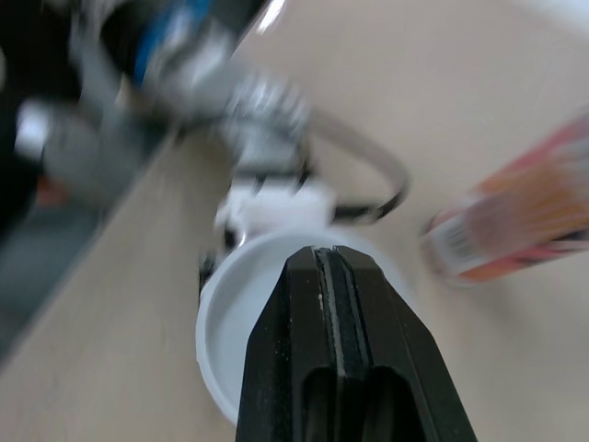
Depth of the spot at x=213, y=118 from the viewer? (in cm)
22.3 cm
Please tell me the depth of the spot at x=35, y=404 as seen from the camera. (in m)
0.208 m
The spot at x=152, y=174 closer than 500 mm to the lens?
yes
